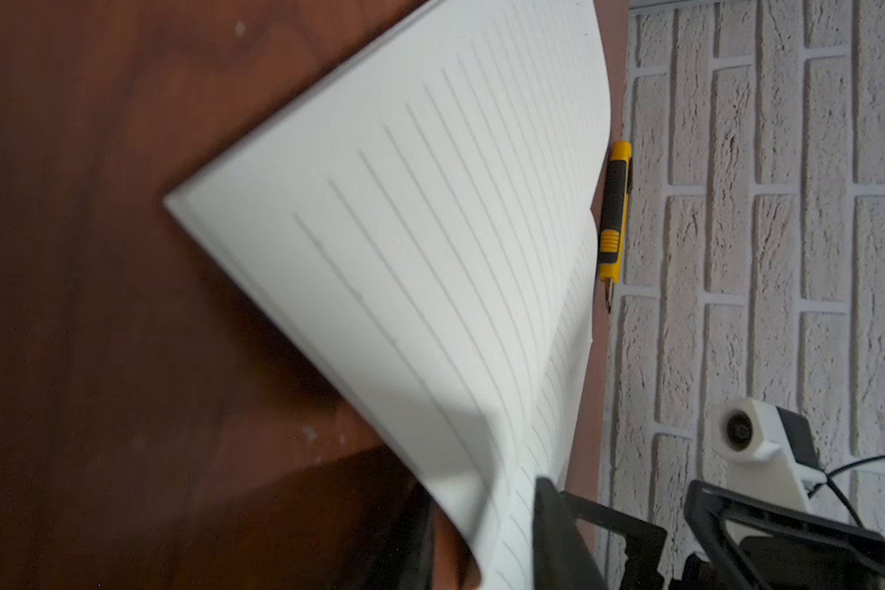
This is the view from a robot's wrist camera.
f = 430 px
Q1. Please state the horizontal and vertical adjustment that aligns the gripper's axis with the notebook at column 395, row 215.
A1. It's 1.7 centimeters left and 5.8 centimeters up.

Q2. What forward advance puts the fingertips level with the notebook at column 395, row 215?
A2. Still 1.0 centimeters.

